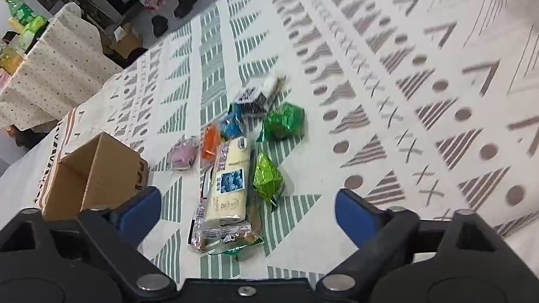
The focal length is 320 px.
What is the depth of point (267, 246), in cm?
29.6
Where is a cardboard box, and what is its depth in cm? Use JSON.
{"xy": [100, 175], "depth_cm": 39.5}
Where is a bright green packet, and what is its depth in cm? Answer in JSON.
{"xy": [283, 121], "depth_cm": 34.4}
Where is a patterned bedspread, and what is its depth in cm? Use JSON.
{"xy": [432, 72], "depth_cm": 29.3}
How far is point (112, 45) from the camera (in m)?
2.222
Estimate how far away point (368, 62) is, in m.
0.363
